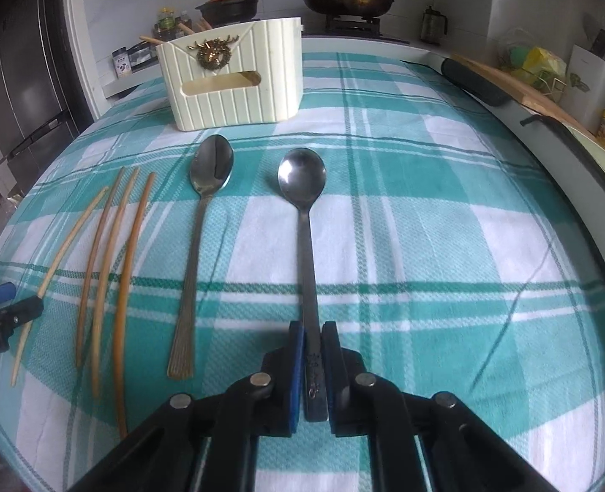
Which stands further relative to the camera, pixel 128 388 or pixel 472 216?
pixel 472 216

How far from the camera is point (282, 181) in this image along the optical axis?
19.0 centimetres

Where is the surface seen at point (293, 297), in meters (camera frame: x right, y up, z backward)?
(-0.005, -0.028, -0.140)

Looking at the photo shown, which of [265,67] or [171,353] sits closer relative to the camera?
[171,353]

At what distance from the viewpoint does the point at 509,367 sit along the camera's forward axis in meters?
0.10

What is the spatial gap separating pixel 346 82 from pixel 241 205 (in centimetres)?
34.1

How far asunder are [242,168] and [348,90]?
25.1 cm

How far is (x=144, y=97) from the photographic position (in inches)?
18.70

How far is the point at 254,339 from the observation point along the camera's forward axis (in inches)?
4.94

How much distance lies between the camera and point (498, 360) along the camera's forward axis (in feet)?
0.34

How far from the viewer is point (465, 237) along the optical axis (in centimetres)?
16.0

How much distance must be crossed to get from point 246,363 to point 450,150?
27.7 centimetres

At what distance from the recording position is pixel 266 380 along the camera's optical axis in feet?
0.23

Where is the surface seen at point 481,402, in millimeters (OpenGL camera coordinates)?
(92, -80, -92)

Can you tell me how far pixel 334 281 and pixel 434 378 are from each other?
0.08 meters

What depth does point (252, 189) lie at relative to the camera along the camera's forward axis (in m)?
0.20
